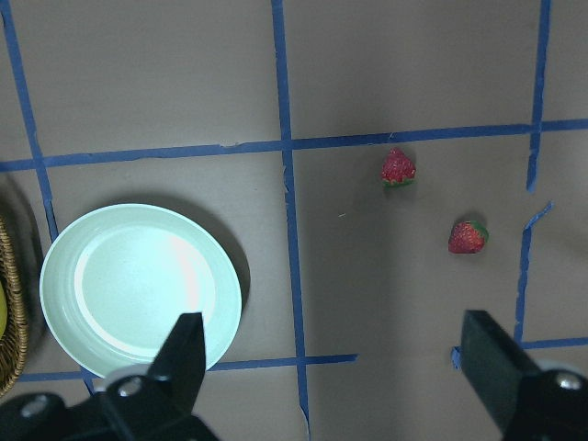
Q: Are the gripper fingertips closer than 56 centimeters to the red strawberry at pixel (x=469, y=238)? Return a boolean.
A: True
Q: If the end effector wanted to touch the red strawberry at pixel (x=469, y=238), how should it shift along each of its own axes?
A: Right: 14.1 centimeters, down: 3.1 centimeters and forward: 24.9 centimeters
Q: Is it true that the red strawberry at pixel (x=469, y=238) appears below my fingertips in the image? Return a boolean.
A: False
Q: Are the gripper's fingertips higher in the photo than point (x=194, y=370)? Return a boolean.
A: True
